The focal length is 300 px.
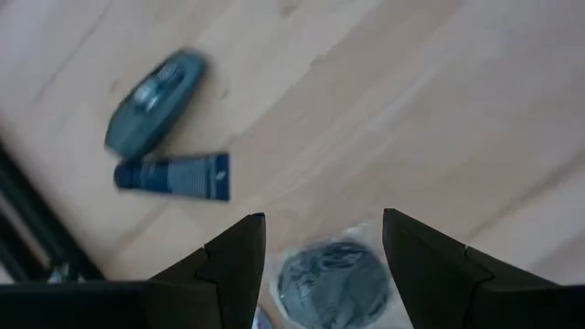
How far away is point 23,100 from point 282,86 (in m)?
0.28

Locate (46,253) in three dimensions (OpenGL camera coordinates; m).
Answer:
(-0.258, -0.089, -0.304)

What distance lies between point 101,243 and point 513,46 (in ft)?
1.36

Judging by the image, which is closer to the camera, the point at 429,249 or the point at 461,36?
the point at 429,249

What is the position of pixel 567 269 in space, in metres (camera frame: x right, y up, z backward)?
(0.211, -0.079, -0.228)

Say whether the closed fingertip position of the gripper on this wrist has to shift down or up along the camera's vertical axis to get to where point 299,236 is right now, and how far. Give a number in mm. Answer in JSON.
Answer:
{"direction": "down", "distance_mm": 43}

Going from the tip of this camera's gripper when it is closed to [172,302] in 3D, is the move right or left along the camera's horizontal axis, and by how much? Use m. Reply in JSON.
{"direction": "left", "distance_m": 0.028}

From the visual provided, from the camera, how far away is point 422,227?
0.292 ft

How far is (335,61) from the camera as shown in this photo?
24.7cm

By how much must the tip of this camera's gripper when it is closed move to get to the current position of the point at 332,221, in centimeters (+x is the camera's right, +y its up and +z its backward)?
(2.3, -2.8, -15.1)

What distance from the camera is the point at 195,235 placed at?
288mm

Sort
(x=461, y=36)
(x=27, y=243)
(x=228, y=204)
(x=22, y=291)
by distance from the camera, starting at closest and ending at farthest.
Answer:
1. (x=22, y=291)
2. (x=461, y=36)
3. (x=228, y=204)
4. (x=27, y=243)

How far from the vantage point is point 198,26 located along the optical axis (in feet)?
0.88

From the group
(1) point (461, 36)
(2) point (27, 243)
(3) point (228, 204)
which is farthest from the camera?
(2) point (27, 243)

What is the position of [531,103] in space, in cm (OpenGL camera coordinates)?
(18.0, 4.8, -22.2)

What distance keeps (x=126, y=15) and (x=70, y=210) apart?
21.0 cm

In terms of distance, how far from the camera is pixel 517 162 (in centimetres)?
22.8

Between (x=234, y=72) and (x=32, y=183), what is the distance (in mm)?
258

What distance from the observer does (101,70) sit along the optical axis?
29.0cm

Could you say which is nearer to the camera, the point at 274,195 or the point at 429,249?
the point at 429,249

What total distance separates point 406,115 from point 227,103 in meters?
0.16

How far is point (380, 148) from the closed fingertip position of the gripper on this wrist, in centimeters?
15.5

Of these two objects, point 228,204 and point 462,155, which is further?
point 228,204

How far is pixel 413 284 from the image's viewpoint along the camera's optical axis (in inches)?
3.27

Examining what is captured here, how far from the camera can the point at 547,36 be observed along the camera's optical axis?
216 millimetres

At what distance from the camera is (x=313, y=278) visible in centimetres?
25.1

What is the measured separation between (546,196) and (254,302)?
0.815 feet
